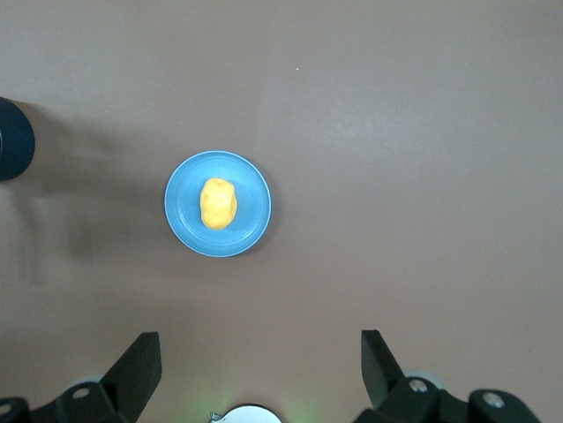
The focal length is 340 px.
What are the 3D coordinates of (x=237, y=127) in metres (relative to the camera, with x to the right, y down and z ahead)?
(-0.081, -0.155, 0.634)

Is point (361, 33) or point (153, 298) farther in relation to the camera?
point (153, 298)

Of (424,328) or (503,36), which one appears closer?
(503,36)

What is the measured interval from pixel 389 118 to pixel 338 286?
1.092 ft

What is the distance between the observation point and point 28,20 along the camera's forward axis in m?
0.62

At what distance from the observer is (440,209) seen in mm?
641

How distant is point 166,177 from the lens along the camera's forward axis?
2.152ft

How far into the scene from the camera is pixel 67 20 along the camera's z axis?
617 millimetres

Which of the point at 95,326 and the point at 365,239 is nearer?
the point at 365,239

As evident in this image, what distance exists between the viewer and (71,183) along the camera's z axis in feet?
2.19

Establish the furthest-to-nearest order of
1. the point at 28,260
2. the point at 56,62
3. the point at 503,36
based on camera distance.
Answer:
the point at 28,260, the point at 56,62, the point at 503,36

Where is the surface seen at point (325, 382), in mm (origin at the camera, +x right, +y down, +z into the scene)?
(92, 360, 712)

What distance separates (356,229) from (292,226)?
124 millimetres

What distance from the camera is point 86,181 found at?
66.5 cm

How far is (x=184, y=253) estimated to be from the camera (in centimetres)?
67.9

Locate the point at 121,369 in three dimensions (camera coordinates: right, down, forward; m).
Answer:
(-0.055, 0.055, 0.117)

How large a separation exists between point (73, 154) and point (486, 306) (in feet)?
2.83

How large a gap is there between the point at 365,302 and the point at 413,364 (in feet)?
0.56

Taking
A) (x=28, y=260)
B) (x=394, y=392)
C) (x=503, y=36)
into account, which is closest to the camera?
(x=394, y=392)

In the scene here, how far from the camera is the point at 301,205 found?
65.2 cm

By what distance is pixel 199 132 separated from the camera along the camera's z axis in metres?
0.64

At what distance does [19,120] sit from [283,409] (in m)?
0.77

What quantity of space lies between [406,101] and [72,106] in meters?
0.62
